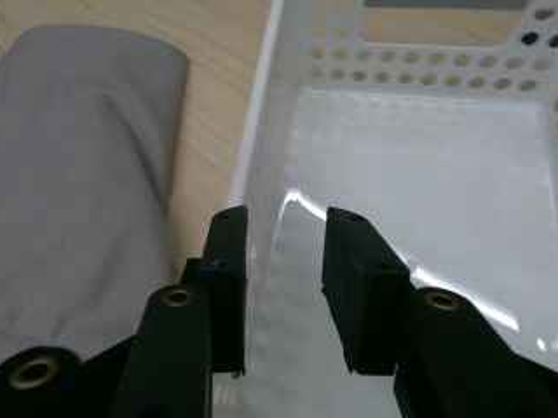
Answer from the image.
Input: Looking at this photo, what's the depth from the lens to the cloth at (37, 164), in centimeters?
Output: about 20 centimeters
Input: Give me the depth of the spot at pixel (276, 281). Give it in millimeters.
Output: about 201 millimeters
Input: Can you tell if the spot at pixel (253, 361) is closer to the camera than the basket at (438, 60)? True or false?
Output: true
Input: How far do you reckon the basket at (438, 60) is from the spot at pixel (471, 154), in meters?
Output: about 0.06 meters
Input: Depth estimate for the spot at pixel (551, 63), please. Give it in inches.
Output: about 9 inches
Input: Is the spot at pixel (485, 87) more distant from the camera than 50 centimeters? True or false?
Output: false
